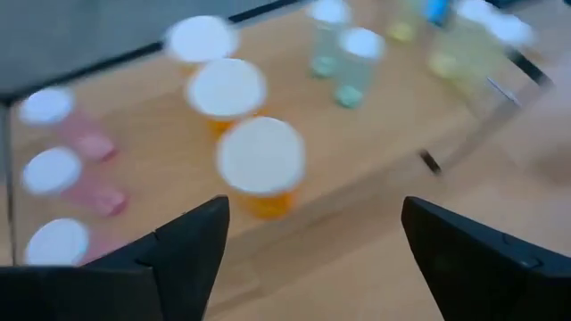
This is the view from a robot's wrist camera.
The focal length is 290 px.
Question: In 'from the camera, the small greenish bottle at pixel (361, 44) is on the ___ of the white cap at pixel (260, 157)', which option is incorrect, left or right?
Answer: left

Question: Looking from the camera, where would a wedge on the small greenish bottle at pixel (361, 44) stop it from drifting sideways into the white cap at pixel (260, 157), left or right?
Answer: left

